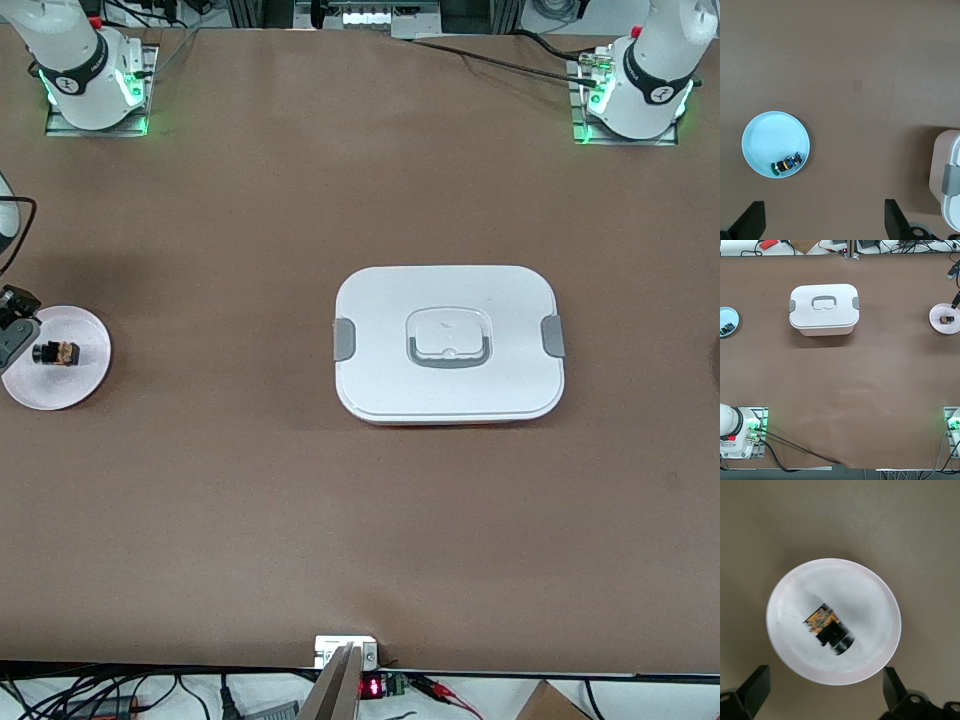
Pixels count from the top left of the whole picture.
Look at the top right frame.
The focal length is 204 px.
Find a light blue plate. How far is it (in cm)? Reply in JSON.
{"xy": [762, 137], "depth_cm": 56.4}
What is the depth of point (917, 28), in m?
0.53
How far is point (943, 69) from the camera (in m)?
0.54
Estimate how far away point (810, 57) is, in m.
0.54
